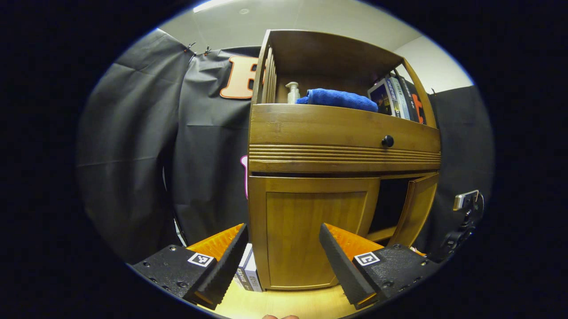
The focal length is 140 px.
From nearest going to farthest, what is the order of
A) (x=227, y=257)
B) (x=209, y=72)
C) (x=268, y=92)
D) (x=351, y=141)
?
1. (x=227, y=257)
2. (x=351, y=141)
3. (x=268, y=92)
4. (x=209, y=72)

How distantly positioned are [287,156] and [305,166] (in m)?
0.039

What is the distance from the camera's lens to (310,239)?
265mm

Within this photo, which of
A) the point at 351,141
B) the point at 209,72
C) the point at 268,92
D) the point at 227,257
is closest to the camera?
the point at 227,257

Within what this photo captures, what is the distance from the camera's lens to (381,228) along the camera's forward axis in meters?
0.333

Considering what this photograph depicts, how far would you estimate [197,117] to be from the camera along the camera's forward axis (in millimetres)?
507

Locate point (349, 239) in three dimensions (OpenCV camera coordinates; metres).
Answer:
(0.058, 0.080, 0.099)

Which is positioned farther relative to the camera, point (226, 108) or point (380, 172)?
point (226, 108)

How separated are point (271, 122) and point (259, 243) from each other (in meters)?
0.296

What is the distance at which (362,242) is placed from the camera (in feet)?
0.296

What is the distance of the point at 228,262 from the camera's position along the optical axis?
0.071 metres

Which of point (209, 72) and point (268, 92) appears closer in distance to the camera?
point (268, 92)

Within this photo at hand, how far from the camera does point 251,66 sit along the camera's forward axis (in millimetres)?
599

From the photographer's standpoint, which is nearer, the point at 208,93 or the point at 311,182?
the point at 311,182

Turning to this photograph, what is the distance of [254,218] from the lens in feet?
0.858

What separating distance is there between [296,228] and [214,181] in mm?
427

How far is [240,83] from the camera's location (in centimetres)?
59.7

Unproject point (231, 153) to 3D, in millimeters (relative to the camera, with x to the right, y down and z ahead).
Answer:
(-227, -39, 582)

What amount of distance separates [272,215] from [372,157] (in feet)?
0.794

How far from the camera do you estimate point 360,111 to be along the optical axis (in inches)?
9.71

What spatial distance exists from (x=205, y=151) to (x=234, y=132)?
6.20 inches

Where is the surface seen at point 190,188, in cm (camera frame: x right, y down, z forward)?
(-38.3, 12.7, 47.5)

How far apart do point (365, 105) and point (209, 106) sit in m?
0.617
